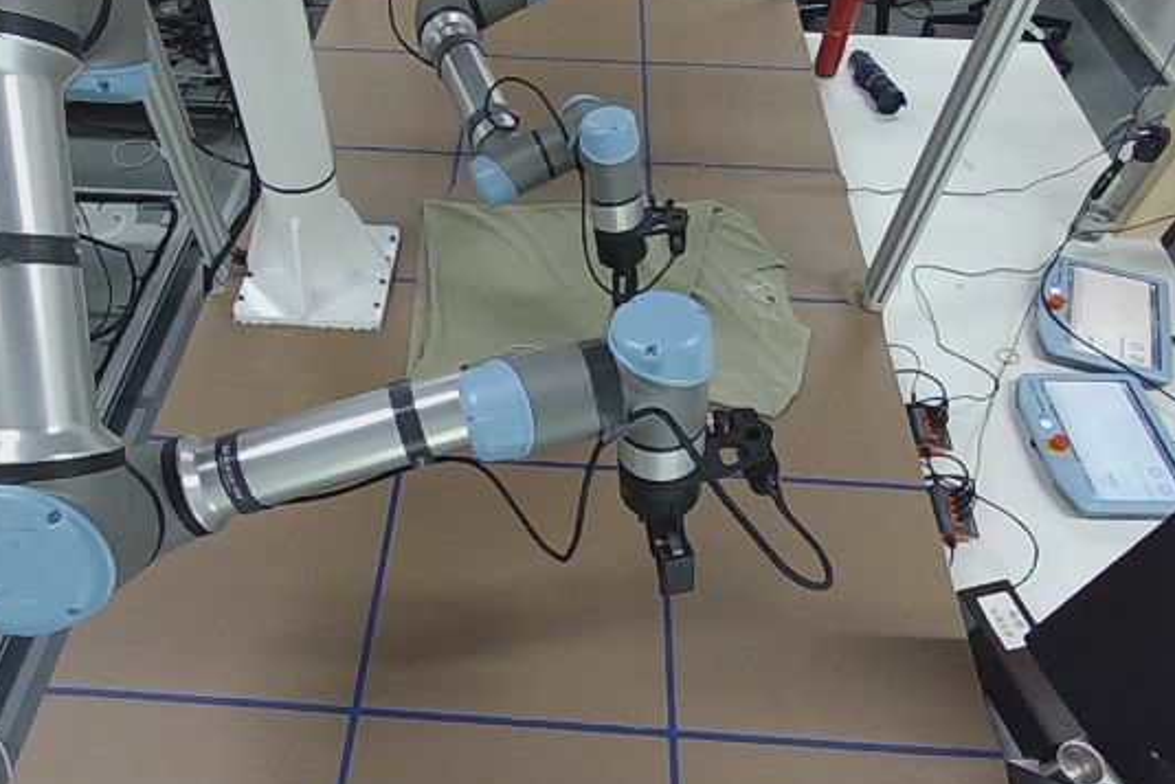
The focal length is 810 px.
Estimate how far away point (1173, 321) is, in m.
1.56
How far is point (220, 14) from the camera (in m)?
1.06
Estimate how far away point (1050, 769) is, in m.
1.06
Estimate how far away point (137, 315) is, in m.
2.45
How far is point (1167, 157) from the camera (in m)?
1.57
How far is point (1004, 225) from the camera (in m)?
1.76
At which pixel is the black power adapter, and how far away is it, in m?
(998, 618), 1.141 m
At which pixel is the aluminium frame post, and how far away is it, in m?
(1015, 7), 1.022 m
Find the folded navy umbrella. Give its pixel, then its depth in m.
(875, 80), 2.038 m
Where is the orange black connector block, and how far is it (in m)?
(927, 418), 1.380 m
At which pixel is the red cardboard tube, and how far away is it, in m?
(846, 5), 1.958 m
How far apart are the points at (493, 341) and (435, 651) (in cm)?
56.7
